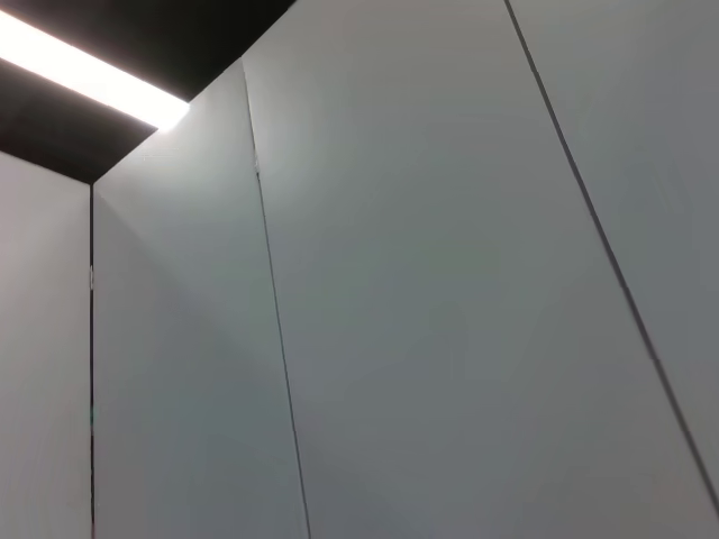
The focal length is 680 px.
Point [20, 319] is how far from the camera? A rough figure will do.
98 cm
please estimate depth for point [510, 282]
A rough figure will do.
57 cm
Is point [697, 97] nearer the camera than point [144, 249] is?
Yes
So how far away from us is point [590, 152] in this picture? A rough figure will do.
54 cm
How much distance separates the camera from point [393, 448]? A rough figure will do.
63 cm
